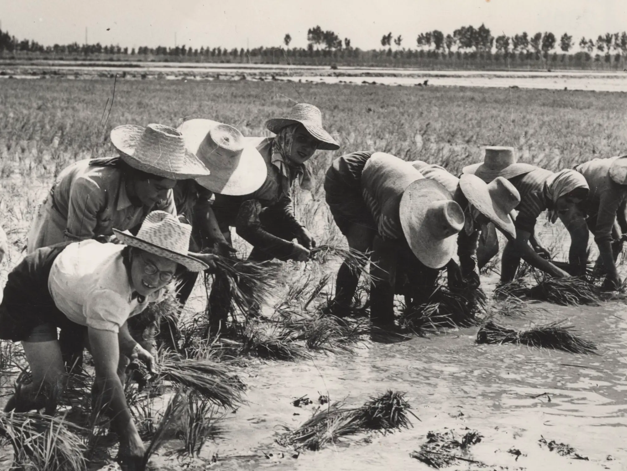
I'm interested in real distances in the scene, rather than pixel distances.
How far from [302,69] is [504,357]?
32.3 metres

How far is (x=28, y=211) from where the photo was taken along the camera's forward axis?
777cm

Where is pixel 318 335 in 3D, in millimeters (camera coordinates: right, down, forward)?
(35, 658, 5449)

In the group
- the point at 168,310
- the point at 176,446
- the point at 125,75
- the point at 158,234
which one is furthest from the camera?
the point at 125,75

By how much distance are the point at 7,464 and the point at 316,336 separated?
2329 millimetres

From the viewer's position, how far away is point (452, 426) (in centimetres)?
436

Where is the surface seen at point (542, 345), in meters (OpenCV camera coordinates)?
(1.59, 0.76, 5.78)

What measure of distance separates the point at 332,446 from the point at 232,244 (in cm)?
282

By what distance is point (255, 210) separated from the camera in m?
5.33

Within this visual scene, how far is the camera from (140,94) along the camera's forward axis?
2150cm

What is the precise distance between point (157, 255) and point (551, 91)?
86.8 feet

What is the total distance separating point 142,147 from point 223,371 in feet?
4.22

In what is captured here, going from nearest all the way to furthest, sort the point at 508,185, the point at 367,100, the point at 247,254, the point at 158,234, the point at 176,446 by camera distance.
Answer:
the point at 158,234 → the point at 176,446 → the point at 508,185 → the point at 247,254 → the point at 367,100

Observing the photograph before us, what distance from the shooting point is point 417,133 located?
50.1 feet

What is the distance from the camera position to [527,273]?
7172 millimetres

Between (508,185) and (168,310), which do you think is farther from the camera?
(508,185)

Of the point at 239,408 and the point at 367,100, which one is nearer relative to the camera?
the point at 239,408

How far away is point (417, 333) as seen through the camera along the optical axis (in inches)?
232

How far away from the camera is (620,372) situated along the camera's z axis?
5374mm

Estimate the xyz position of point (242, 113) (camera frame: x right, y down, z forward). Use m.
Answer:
(-1.51, -2.60, 17.59)

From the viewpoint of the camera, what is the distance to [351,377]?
5.01 metres

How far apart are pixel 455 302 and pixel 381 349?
2.93 feet

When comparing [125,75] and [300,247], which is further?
[125,75]
